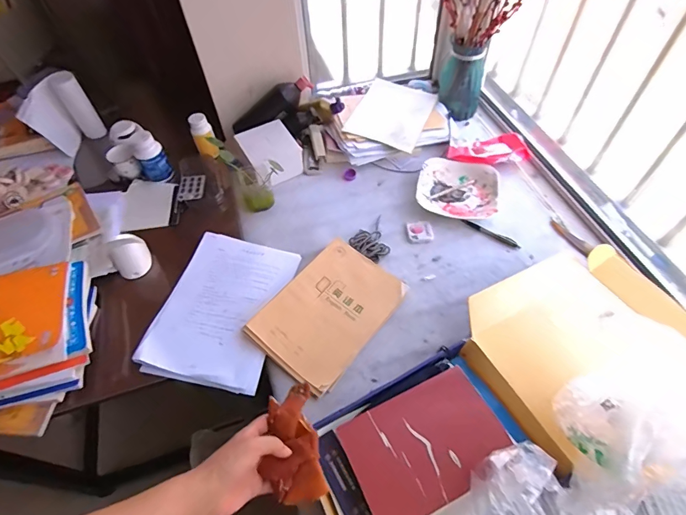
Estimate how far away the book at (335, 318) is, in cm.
73.3
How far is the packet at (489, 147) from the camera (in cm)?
94.2
